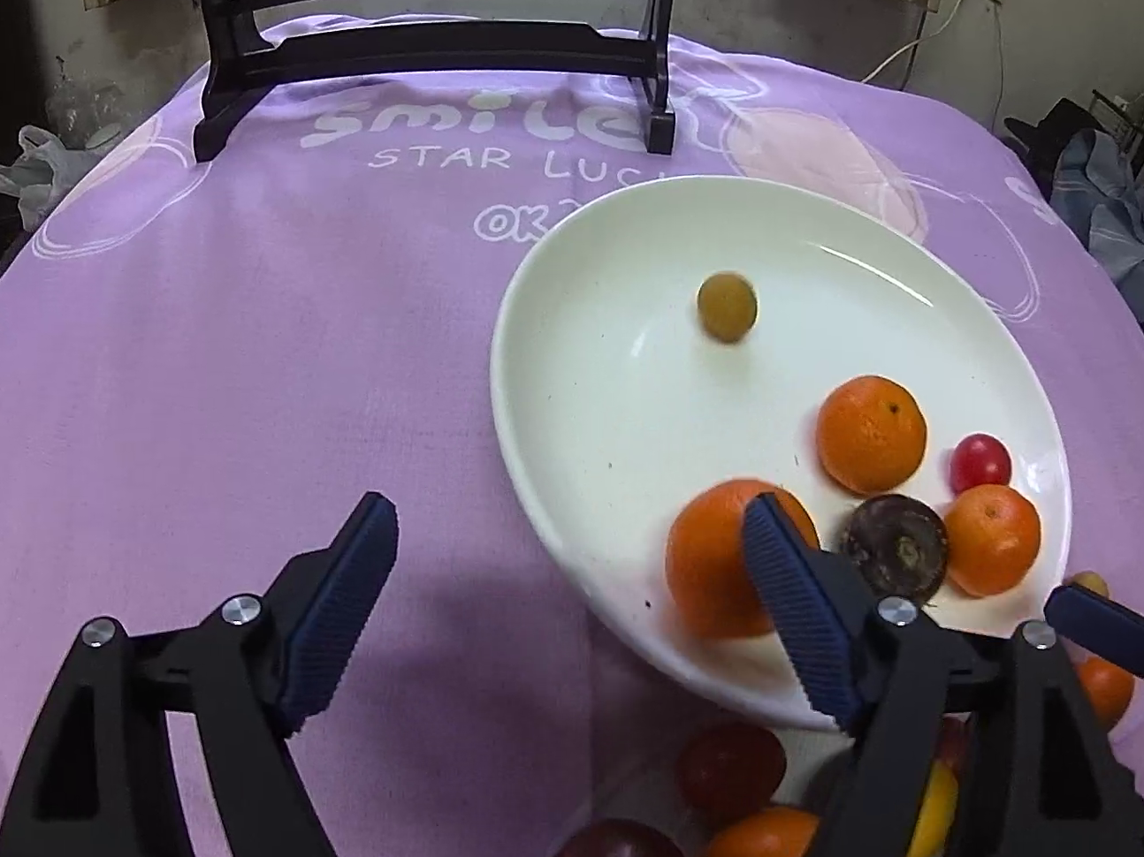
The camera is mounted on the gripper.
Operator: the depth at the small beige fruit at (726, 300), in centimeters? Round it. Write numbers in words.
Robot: twenty-two centimetres
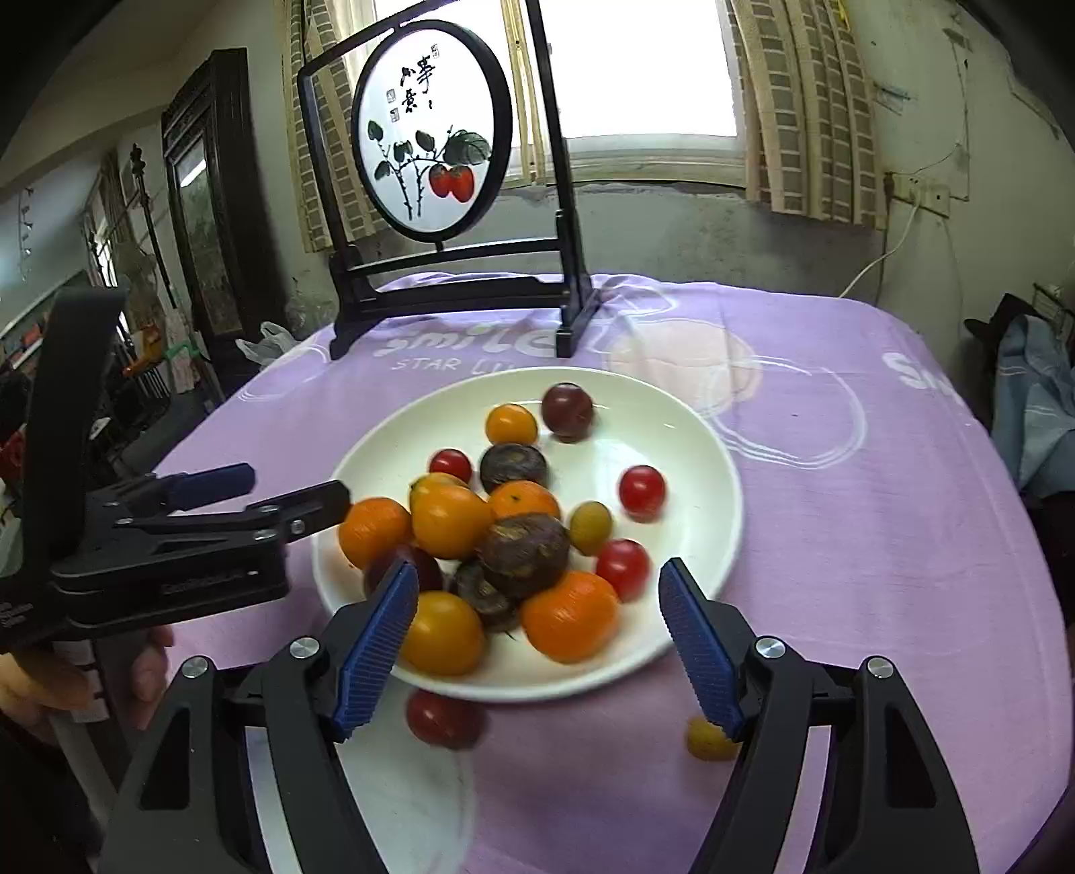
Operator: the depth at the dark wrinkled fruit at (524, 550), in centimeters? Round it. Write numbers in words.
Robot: seventeen centimetres
